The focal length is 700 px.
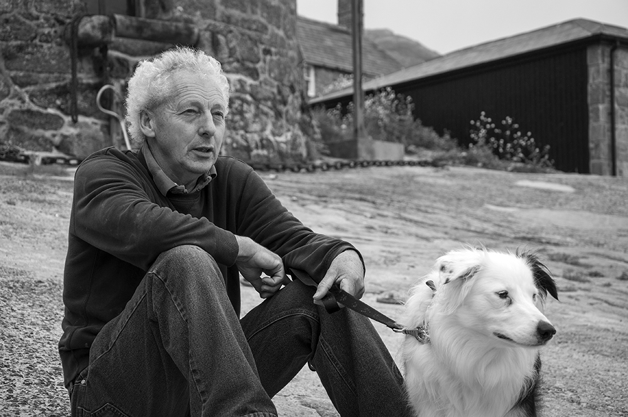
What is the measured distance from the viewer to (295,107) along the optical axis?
11492 millimetres

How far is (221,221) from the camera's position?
276cm

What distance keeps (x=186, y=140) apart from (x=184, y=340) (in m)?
0.88

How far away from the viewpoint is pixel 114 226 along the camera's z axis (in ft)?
7.27

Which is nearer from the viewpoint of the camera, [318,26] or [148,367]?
[148,367]

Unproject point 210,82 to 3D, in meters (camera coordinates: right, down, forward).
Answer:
(-0.40, -0.49, 2.71)

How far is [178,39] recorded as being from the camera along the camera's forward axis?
9.29 m

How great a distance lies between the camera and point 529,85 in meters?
17.5

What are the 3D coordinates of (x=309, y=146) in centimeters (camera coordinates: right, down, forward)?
(-7, -103, 1171)

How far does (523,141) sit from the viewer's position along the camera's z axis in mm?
17125

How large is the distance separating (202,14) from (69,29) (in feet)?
5.88

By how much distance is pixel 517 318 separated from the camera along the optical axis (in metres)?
2.24

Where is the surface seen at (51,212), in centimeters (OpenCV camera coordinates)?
(-215, 3, 574)

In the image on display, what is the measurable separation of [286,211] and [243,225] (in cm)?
19

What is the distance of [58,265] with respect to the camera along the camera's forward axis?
4438 millimetres

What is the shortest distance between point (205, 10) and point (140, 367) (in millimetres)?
8153

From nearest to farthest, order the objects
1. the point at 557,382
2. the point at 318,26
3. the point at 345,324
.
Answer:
the point at 345,324 < the point at 557,382 < the point at 318,26

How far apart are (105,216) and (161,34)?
740cm

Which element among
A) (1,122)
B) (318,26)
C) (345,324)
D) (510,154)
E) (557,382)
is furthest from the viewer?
(318,26)

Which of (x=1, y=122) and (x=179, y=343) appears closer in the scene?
(x=179, y=343)

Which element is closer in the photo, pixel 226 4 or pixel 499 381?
pixel 499 381

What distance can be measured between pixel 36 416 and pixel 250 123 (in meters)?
7.86

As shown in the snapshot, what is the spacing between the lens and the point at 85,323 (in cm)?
232
